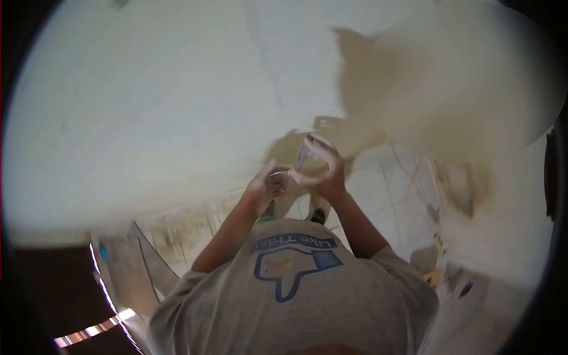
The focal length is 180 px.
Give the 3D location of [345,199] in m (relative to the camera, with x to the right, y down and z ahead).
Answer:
(0.139, 0.053, 0.373)

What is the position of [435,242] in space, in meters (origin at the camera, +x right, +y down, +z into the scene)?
(1.123, 0.490, 0.896)

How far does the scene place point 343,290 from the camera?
20.2 cm

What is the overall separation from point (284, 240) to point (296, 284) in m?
0.14

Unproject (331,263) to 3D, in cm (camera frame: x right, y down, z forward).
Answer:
(8.5, 15.1, 27.8)

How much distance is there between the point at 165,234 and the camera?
1423mm

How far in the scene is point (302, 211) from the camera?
140.6 centimetres

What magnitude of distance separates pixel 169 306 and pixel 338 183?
38.4 cm

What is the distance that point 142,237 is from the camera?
139.3 centimetres

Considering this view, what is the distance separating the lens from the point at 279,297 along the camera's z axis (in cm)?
20.4

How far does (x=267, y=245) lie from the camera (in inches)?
14.04

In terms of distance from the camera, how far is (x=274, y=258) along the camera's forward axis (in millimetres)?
301

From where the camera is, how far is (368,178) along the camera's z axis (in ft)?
4.80

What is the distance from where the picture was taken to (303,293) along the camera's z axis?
0.681 feet
